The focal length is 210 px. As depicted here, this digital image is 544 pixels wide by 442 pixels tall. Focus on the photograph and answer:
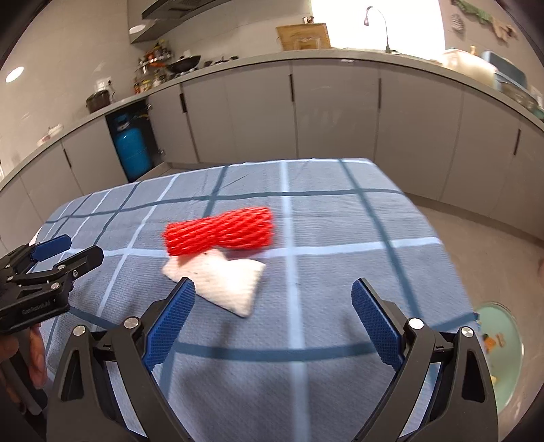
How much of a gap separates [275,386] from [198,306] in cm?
9.9

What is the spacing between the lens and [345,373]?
116mm

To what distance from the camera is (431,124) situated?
0.680 meters

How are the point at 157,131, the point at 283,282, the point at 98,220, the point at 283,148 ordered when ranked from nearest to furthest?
1. the point at 283,282
2. the point at 98,220
3. the point at 283,148
4. the point at 157,131

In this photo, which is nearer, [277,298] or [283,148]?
[277,298]

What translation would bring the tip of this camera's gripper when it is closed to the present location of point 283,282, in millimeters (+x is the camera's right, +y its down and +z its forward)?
(9, 17, 56)

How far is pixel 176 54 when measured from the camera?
4.860ft

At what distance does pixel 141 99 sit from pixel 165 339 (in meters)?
1.934

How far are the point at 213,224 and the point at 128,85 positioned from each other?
2.353 metres

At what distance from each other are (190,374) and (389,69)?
1.103 metres

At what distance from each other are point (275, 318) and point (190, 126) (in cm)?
153.8

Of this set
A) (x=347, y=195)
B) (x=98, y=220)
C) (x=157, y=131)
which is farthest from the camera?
(x=157, y=131)

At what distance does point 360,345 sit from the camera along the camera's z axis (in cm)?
13.1

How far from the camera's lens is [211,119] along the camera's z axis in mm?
1227

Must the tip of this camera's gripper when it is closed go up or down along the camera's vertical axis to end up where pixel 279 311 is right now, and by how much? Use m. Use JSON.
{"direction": "down", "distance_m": 0.036}

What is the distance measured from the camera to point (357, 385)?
10.7 centimetres

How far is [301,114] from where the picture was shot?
0.976m

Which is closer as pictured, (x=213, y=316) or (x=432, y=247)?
(x=213, y=316)

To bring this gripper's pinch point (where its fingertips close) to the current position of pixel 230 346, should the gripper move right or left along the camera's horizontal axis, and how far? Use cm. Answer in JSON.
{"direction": "left", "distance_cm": 3.4}

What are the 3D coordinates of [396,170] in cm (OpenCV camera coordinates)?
(63.9, -27.5, 92.4)

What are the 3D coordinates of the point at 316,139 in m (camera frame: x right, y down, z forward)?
(0.233, -0.442, 1.034)

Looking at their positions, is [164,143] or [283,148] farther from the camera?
[164,143]

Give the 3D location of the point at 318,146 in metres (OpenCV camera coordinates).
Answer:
(0.243, -0.411, 1.055)

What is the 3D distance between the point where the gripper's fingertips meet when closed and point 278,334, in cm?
5.4

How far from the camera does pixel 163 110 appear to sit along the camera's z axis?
1323mm

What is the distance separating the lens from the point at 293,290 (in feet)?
0.582

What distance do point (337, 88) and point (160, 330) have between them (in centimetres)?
106.0
